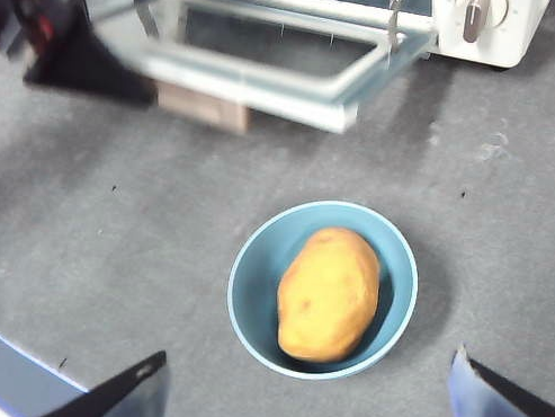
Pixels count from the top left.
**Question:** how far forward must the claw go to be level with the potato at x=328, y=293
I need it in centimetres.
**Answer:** Around 16.9 centimetres.

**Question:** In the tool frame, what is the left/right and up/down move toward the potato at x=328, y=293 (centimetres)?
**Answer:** 1.1 centimetres right and 5.6 centimetres down.

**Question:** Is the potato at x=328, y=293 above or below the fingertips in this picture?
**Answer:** Above.

